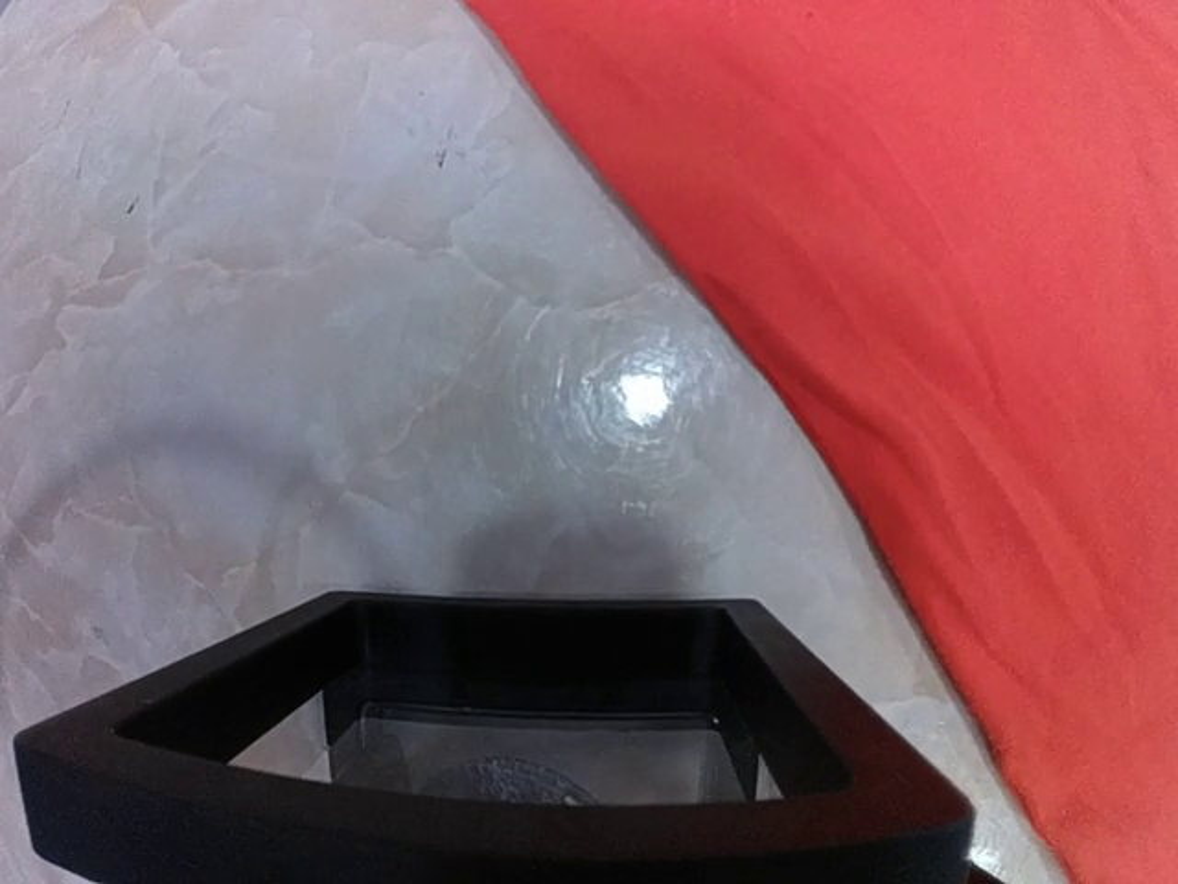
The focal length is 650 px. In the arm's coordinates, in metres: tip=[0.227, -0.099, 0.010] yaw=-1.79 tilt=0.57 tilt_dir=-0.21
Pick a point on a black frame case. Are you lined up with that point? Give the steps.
Black frame case: at (481, 831)
Going straight down, the gripper lands at: (598, 756)
Error right in the picture: about -0.008 m
Error up in the picture: about 0.019 m (measured parallel to the ground, though from here the point appears below the landing spot)
Picture right, in the arm's axes = (cos(yaw), sin(yaw)) = (cos(-1.79), sin(-1.79)) = (-0.217, -0.976)
Picture up, in the arm's axes = (-sin(yaw), cos(yaw)) = (0.976, -0.217)
Move = error right * picture right + error up * picture up = -0.008 * (-0.217, -0.976) + 0.019 * (0.976, -0.217) = (0.020, 0.004) m
New position = tip + move = (0.227, -0.099) + (0.020, 0.004) = (0.247, -0.095) m
Distance to move = sqrt(0.020^2 + 0.004^2) = 0.02040 m
Lined up (within 0.02 m)? 0.02040 >= 0.02, so no
